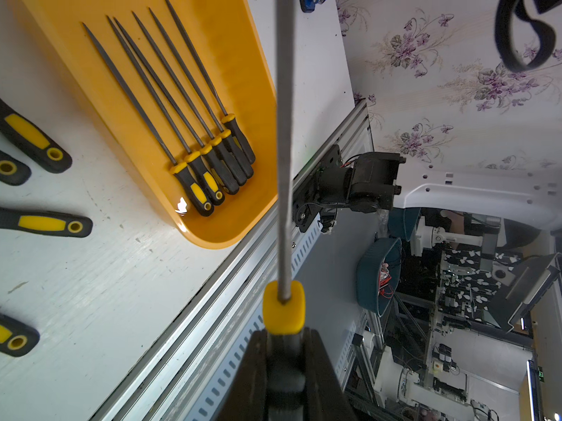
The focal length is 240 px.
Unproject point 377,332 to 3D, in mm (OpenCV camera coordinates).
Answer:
(325, 385, 790)

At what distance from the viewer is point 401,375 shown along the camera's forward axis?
80.4cm

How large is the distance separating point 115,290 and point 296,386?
208 millimetres

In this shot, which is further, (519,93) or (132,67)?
(519,93)

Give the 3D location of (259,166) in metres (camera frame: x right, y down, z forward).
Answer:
(-0.027, -0.054, 0.305)

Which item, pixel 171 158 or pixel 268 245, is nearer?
pixel 171 158

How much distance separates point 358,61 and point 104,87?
1.894ft

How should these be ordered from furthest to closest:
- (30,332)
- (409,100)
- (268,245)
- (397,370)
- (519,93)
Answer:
(397,370)
(409,100)
(519,93)
(268,245)
(30,332)

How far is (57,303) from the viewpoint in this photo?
0.187m

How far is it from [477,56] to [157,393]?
0.740 metres

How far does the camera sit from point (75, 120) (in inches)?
7.31

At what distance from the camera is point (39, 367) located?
0.601 ft

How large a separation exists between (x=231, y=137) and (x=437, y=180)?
0.945 ft

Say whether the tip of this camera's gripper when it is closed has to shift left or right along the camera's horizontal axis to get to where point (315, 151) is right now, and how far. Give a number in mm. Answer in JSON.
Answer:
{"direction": "right", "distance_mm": 63}

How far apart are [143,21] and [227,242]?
0.659 feet

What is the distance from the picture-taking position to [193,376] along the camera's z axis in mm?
282

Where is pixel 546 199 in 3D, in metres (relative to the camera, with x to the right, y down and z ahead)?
(0.315, -0.013, 0.268)

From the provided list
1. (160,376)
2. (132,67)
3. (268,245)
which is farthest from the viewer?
(268,245)

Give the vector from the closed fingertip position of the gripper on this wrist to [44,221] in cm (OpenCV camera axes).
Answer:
(-16.5, -4.2, 7.2)

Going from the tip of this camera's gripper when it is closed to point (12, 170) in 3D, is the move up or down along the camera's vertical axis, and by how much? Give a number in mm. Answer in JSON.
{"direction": "up", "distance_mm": 73}

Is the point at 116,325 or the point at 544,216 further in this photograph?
the point at 544,216

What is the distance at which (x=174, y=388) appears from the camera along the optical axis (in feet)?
0.876

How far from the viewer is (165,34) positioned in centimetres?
22.6

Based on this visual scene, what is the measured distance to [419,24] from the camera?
18.93 inches

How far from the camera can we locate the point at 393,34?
0.514m

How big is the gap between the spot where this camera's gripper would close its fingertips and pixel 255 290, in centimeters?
26.2

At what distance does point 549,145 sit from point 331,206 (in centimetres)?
50.8
